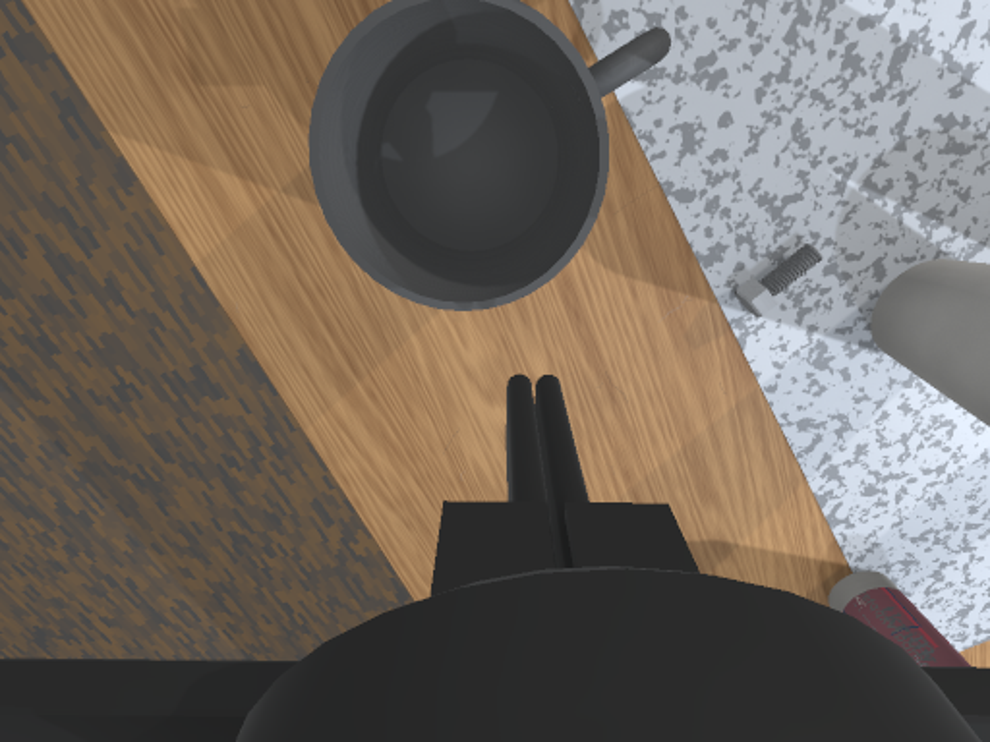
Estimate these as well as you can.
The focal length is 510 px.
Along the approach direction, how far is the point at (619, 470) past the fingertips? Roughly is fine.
0.15 metres.
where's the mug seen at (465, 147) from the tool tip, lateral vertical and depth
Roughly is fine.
0.02 metres left, 0.06 metres up and 0.15 metres forward.
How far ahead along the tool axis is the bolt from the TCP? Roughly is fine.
0.14 metres.
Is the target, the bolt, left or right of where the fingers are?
Right.
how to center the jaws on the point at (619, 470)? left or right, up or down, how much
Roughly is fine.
0.07 metres right and 0.13 metres down.
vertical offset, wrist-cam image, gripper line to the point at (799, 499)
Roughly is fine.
0.16 metres down.
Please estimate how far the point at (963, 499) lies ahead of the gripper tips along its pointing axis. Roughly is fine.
0.15 metres.
